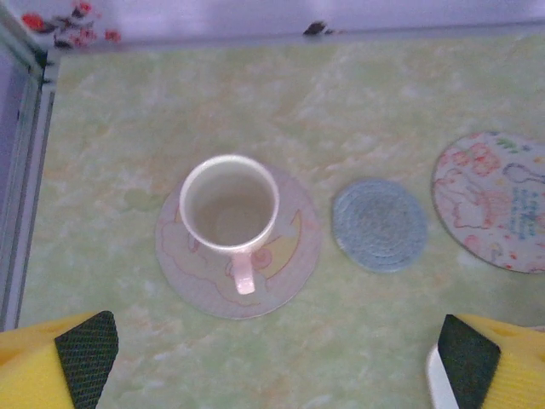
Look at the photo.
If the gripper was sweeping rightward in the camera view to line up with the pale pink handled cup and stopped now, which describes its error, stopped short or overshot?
overshot
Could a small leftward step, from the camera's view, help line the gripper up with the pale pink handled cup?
yes
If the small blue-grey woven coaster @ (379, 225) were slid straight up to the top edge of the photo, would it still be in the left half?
no
